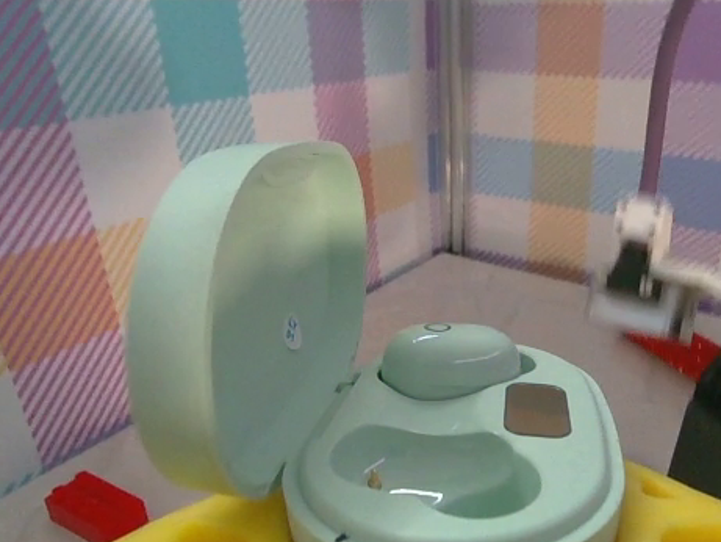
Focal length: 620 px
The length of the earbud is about 2 cm.
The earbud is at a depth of 8 cm.
